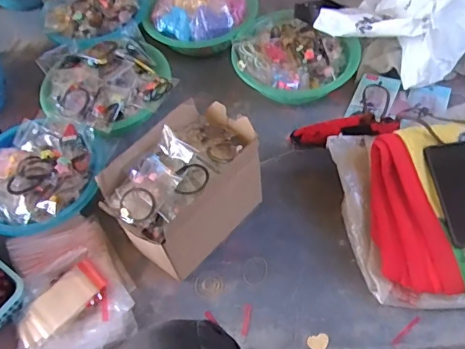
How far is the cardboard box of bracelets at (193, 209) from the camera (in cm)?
71.3
